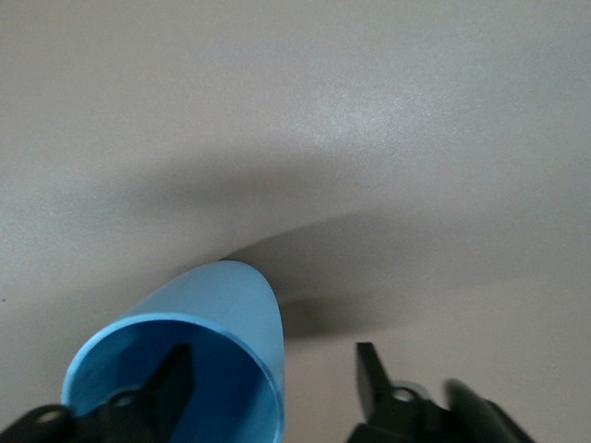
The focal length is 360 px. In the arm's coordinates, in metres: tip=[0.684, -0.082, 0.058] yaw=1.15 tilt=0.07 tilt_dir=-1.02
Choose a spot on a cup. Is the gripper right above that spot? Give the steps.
Cup: pixel (208, 323)
Going straight down, the gripper lands at: (280, 318)
Error right in the image ≈ -0.020 m
Error up in the image ≈ 0.030 m
Image right, in the arm's axes = (cos(yaw), sin(yaw)) = (cos(1.15), sin(1.15)) = (0.408, 0.913)
Image up, in the arm's axes = (-sin(yaw), cos(yaw)) = (-0.913, 0.408)
Move = error right × image right + error up × image up = -0.020 × (0.408, 0.913) + 0.030 × (-0.913, 0.408) = (-0.036, -0.006) m
Goal = tip + move = (0.684, -0.082) + (-0.036, -0.006) = (0.648, -0.088) m
Distance to move = √((-0.036)² + (-0.006)²) = 0.036 m
Lined up (within 0.02 m)? 0.036 ≥ 0.02, so no
